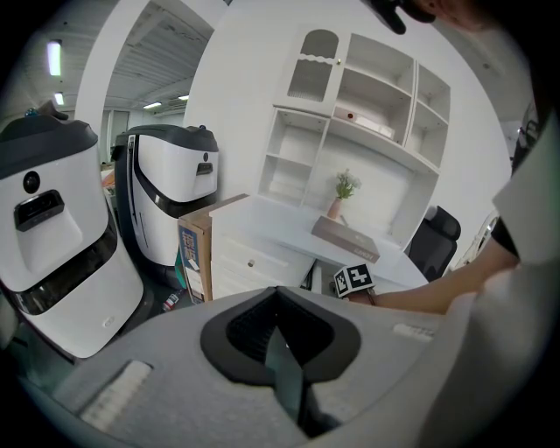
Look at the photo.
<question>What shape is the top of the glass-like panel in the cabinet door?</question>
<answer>The top of the panel is a rounded arch.</answer>
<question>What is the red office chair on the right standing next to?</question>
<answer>The office chair on the right is black, not red, and it stands next to the white desk.</answer>
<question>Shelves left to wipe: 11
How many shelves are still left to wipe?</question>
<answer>11 shelves</answer>
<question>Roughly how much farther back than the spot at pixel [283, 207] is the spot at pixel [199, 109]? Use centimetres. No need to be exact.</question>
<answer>18 cm</answer>
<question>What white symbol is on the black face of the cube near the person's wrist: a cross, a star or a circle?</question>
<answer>Cross</answer>
